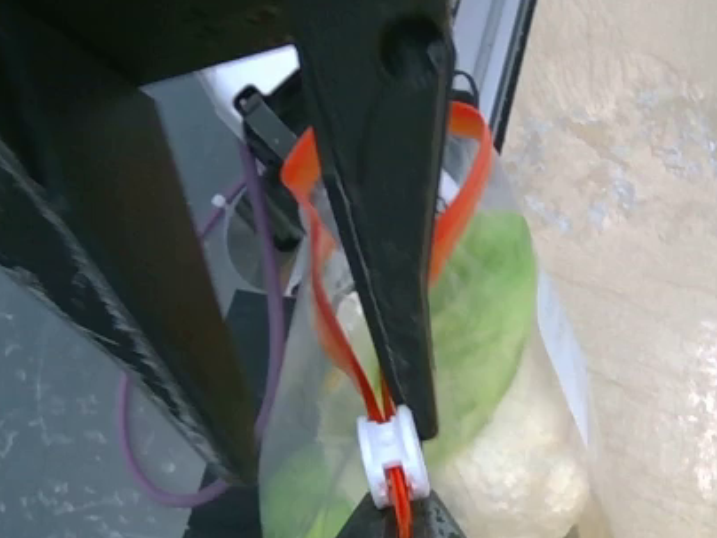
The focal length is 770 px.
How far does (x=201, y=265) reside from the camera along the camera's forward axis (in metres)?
0.149

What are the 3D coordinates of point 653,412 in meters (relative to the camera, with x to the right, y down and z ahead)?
(0.150, 0.073, 0.378)

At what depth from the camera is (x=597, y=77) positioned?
473 mm

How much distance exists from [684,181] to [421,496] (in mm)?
358

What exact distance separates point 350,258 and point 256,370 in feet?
1.123

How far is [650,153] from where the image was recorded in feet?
1.445

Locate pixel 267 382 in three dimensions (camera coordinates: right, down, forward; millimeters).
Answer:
(-50, 64, 433)

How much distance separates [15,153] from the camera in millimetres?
95

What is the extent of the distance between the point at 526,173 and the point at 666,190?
3.21 inches

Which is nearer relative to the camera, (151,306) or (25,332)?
(151,306)

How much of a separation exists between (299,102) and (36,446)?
279 millimetres

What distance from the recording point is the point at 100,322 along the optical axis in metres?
0.114

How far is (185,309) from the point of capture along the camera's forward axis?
0.434ft

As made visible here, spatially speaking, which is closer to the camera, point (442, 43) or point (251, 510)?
point (442, 43)

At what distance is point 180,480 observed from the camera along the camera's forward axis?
0.433 metres

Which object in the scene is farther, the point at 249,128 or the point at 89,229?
the point at 249,128

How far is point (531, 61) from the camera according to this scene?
49.3 centimetres

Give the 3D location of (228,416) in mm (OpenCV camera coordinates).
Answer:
(-23, 26, 137)

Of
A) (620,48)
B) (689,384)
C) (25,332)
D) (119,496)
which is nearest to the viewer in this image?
(689,384)

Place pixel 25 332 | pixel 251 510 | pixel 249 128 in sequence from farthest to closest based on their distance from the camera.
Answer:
1. pixel 25 332
2. pixel 251 510
3. pixel 249 128

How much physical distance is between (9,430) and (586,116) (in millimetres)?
400

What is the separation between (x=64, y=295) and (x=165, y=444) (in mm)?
355

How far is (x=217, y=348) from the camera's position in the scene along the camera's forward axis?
14.4 centimetres
